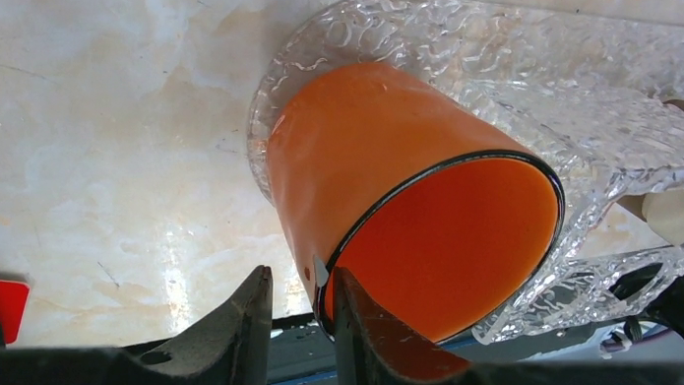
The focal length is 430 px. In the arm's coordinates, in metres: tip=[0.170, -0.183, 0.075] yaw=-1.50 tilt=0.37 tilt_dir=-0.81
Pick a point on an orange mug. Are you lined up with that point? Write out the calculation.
Orange mug: pixel (419, 202)
Where the gripper would land: (273, 211)
Offset right in the image ~ 0.067 m
Offset up in the image ~ -0.005 m, after correcting for the viewing angle (in raw pixels, the point is above the landing spot)
Image right, in the arm's axes = (cos(yaw), sin(yaw)) = (cos(-1.50), sin(-1.50)) = (0.071, -0.997)
Image up, in the arm's axes = (-sin(yaw), cos(yaw)) = (0.997, 0.071)
Move = offset right * image right + offset up * image up = 0.067 * (0.071, -0.997) + (-0.005) * (0.997, 0.071) = (0.000, -0.067) m
Target = tip + move = (0.170, -0.183) + (0.000, -0.067) = (0.170, -0.250) m
Distance to move = sqrt(0.000**2 + (-0.067)**2) = 0.067 m
Lined up (within 0.02 m)? 0.067 >= 0.02, so no
